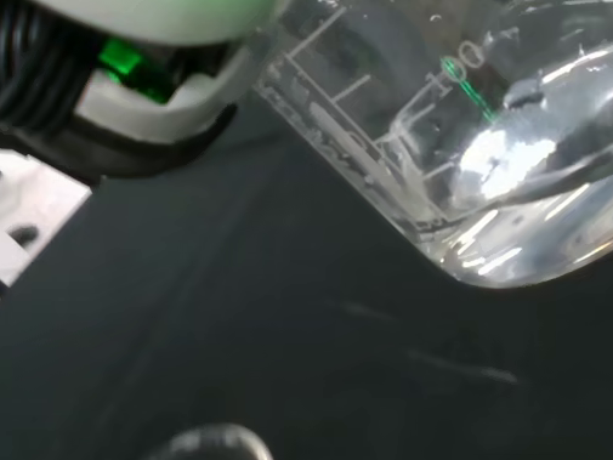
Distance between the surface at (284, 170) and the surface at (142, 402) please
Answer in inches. My estimate is 8.1in.
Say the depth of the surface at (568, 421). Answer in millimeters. Approximately 278mm.
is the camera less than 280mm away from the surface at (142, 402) No
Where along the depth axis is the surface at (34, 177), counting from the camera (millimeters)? The depth is 1977mm.
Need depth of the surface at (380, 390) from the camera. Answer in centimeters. Roughly 33.8cm.
